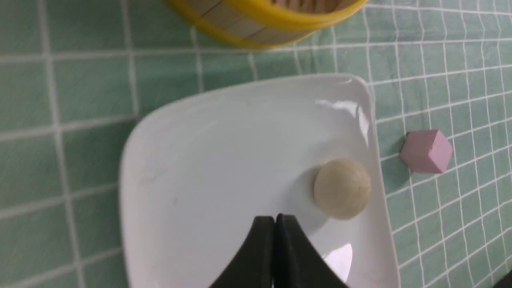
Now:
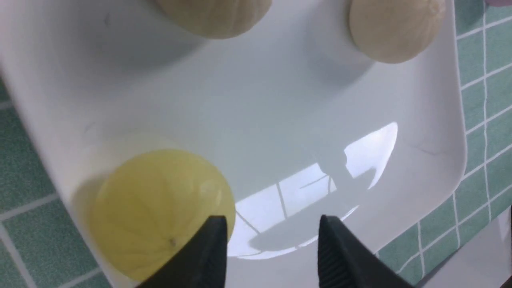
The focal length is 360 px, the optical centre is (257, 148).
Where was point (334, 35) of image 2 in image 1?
[304, 198]
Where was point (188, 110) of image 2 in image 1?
[211, 249]
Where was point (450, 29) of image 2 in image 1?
[382, 193]
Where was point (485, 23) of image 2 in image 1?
[412, 183]
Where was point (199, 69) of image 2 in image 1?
[220, 223]
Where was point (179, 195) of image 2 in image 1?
out of view
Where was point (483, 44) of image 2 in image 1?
[411, 197]
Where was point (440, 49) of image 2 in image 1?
[376, 206]
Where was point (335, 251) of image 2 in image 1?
on the gripper
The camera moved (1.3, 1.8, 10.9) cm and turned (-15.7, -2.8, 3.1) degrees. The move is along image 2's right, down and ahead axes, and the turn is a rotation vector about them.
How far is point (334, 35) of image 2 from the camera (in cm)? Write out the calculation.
In image 1: (304, 198)
Lens distortion: small
Corrected for the turn = (304, 198) rotated by (15.7, 2.8, -3.1) degrees = (322, 96)
Parallax in y = 96 − 35 = 61 px
Pixels from centre = 96 − 148 = -52 px
Depth = (focal length × move down − pixels from centre × move ahead) ÷ parallax = (360 × 1.8 − (-52) × 10.9) ÷ 61 = (648 − (-566.8)) ÷ 61 = 1214.8 ÷ 61 = 19.9 cm
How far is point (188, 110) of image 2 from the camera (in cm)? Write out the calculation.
In image 1: (211, 249)
Lens distortion: small
Corrected for the turn = (211, 249) rotated by (15.7, 2.8, -3.1) degrees = (233, 149)
Parallax in x = 233 − 188 = 45 px
Pixels from centre = 233 − 257 = -24 px
Depth = (focal length × move right − pixels from centre × move ahead) ÷ parallax = (360 × 1.3 − (-24) × 10.9) ÷ 45 = (468 − (-261.6)) ÷ 45 = 729.6 ÷ 45 = 16.2 cm
